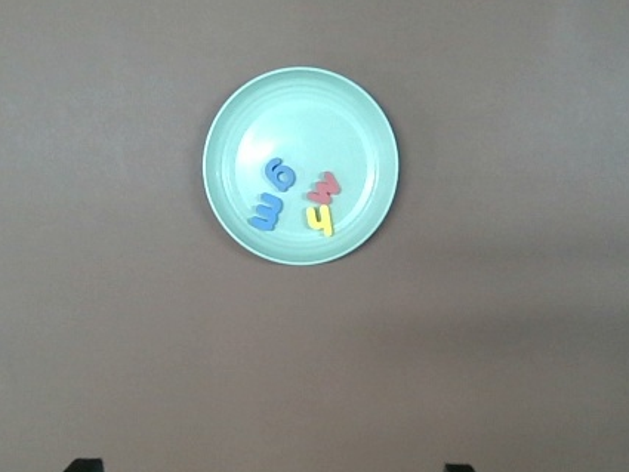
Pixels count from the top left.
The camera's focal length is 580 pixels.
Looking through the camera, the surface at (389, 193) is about 0.594 m away.
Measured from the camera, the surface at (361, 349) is 0.634 m away.
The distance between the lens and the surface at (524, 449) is 0.648 m.
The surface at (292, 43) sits 0.601 m from the camera.
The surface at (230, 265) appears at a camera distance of 0.623 m.
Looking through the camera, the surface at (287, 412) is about 0.641 m away.
